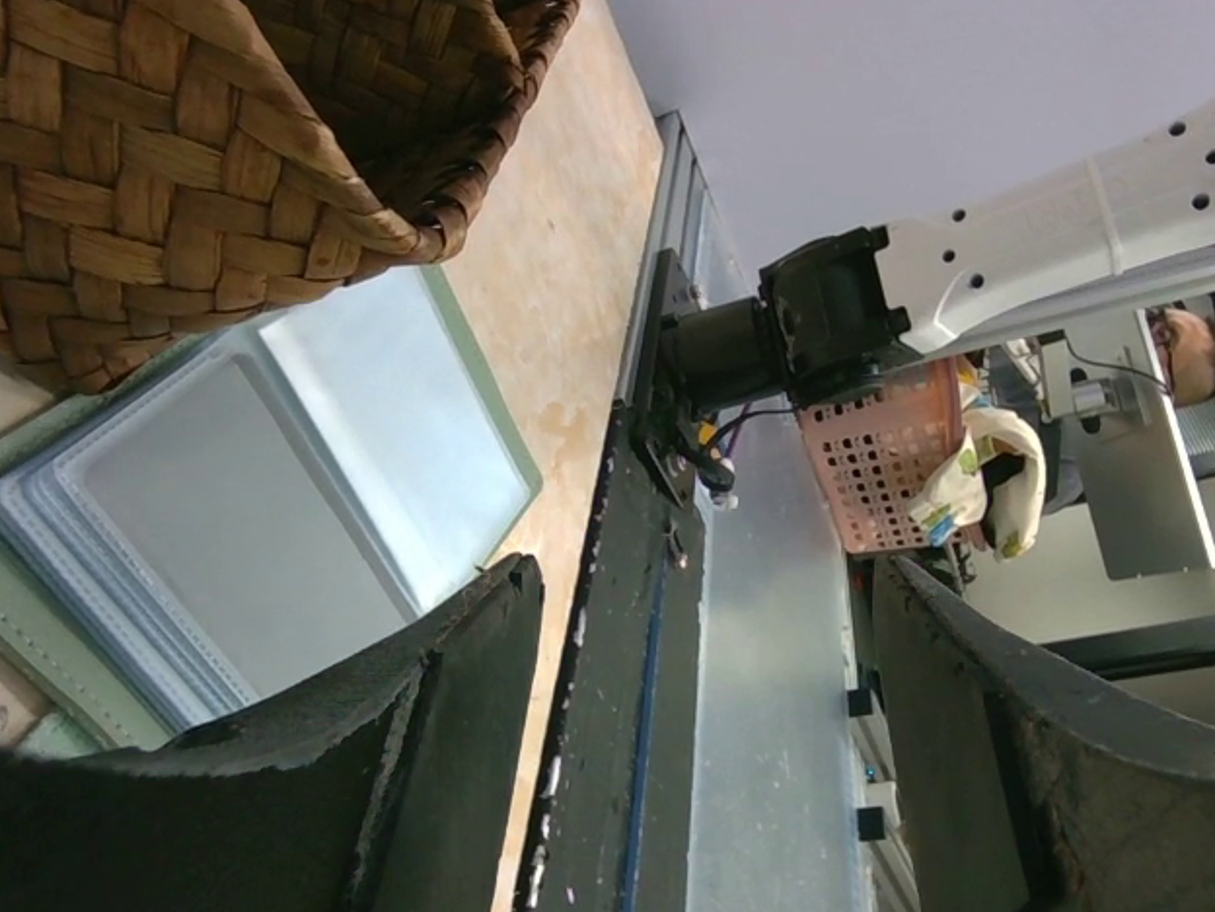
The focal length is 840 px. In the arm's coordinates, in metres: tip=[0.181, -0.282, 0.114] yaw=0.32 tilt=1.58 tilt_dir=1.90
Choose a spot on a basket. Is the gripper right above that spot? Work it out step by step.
Basket: at (160, 160)
Going straight down, the gripper lands at: (252, 683)
Error right in the image ≈ -0.090 m
Error up in the image ≈ 0.029 m
Image right, in the arm's axes = (cos(yaw), sin(yaw)) = (cos(0.32), sin(0.32)) = (0.949, 0.315)
Image up, in the arm's axes = (-sin(yaw), cos(yaw)) = (-0.315, 0.949)
Move = error right * image right + error up * image up = -0.090 * (0.949, 0.315) + 0.029 * (-0.315, 0.949) = (-0.095, -0.001) m
New position = tip + move = (0.181, -0.282) + (-0.095, -0.001) = (0.086, -0.283) m
Distance to move = sqrt((-0.095)^2 + (-0.001)^2) = 0.095 m
Lined up (within 0.02 m)? 0.095 >= 0.02, so no
